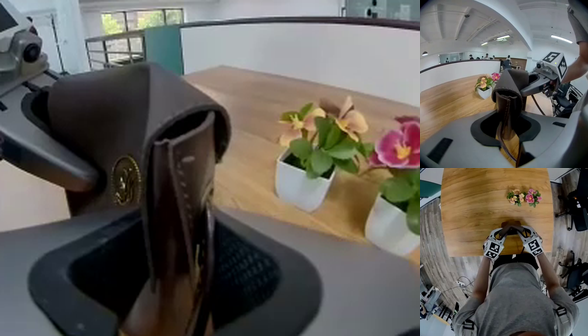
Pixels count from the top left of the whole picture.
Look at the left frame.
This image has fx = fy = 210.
how far the spot at pixel (354, 208) from the strap at (163, 166)
Use mm.
306 millimetres
Between the strap at (163, 166) and the spot at pixel (367, 10), what's closest to the camera?
The strap at (163, 166)
which is deeper the spot at pixel (201, 224) or the spot at pixel (22, 201)
The spot at pixel (22, 201)
Which of the two, the spot at pixel (354, 208) or the spot at pixel (165, 44), is further from the camera?
The spot at pixel (165, 44)
Depth estimate for the spot at pixel (256, 61), please. Use mm.
875 millimetres
What is the distance between the camera and the spot at pixel (287, 120)? Use mm.
260 millimetres
I'm wondering how far the spot at pixel (287, 120) is from the spot at pixel (201, 224). Use mm.
207 millimetres
Please give distance of the spot at pixel (165, 44) from the spot at pixel (22, 201). Use mm.
1407 millimetres
